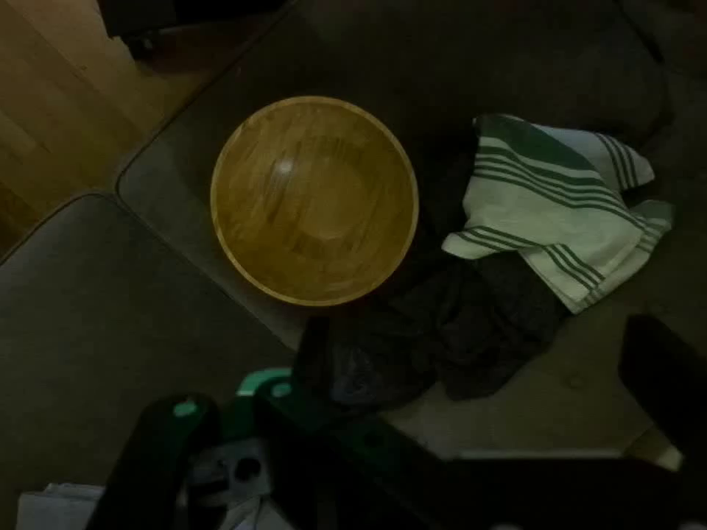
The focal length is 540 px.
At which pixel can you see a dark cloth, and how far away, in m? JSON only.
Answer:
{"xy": [456, 323], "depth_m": 0.802}

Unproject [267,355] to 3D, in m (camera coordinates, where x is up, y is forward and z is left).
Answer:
(-0.152, 0.911, 0.143)

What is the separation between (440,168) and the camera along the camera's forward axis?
0.787 meters

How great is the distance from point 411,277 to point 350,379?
21.3 centimetres

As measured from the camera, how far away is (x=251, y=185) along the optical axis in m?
0.808

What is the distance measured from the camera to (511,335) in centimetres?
81.7

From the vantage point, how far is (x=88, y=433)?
0.876 meters

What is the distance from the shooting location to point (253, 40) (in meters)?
0.822

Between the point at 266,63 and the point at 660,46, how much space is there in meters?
0.649

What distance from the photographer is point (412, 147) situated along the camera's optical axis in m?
0.837

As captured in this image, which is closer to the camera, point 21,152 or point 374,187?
point 374,187

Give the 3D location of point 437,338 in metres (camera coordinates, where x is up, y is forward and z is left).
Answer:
(-0.112, 0.819, -0.128)

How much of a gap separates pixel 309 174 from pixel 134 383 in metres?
0.433

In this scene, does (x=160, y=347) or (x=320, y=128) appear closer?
(x=320, y=128)

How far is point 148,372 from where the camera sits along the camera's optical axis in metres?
0.879

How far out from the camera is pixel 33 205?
1.220m

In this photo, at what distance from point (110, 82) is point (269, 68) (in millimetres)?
545
